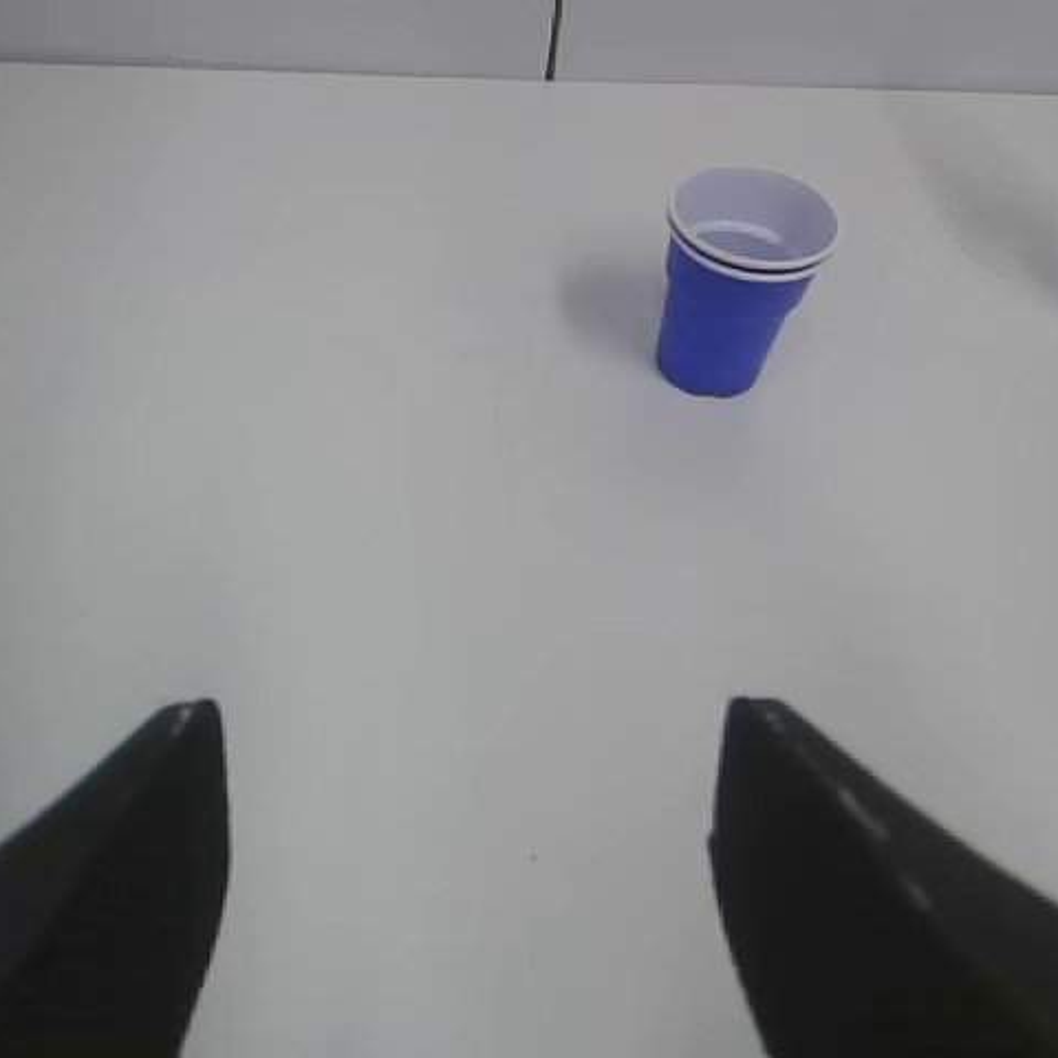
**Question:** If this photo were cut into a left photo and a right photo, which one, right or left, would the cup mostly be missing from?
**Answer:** left

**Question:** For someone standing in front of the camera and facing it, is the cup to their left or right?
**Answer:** left

